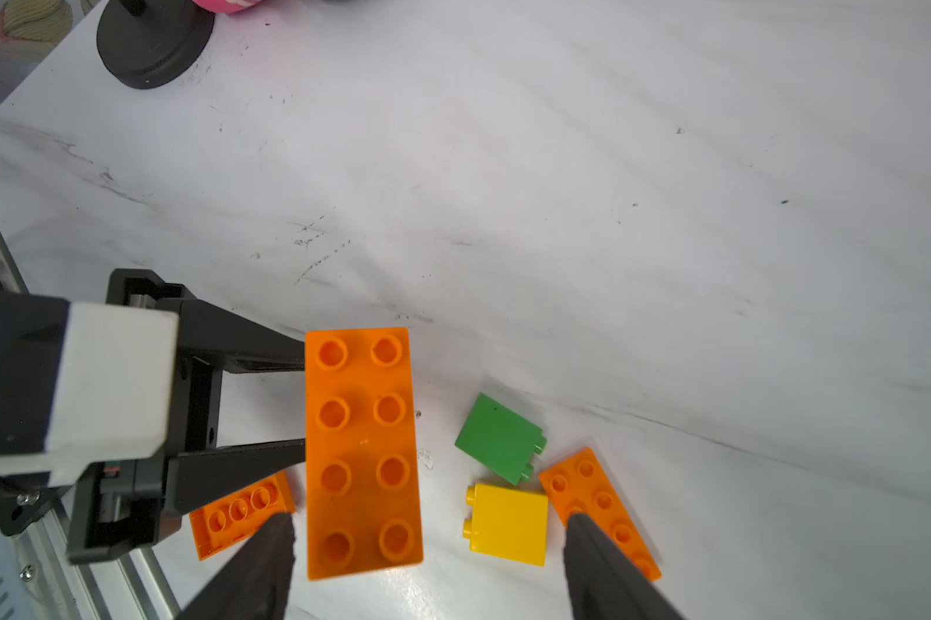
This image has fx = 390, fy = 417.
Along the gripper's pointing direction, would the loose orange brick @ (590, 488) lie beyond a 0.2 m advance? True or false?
False
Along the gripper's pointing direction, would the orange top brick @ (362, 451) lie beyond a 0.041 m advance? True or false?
False
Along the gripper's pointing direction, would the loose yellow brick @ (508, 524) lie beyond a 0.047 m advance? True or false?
True
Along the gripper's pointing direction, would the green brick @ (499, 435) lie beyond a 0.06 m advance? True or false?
True
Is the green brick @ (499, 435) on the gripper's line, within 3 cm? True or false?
False
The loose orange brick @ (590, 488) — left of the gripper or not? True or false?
False
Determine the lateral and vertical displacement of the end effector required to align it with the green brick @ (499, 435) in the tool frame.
Right 0.038 m, down 0.060 m
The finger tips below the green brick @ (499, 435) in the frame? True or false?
True
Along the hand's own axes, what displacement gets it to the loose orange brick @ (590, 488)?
Right 0.084 m, down 0.077 m, forward 0.085 m
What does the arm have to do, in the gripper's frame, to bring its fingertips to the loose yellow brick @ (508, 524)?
Right 0.041 m, down 0.092 m, forward 0.076 m
